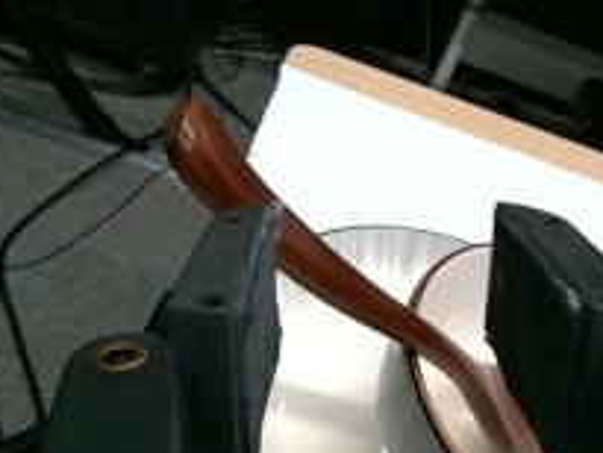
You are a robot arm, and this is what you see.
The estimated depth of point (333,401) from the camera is 22.0 centimetres.
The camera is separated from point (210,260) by 8.8 centimetres.
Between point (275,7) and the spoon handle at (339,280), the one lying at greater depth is point (275,7).
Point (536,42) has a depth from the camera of 167.6 centimetres.
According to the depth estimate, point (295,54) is 50.4 centimetres from the camera.
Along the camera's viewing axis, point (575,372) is 7.9 centimetres out.
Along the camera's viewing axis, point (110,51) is 157.5 centimetres out.
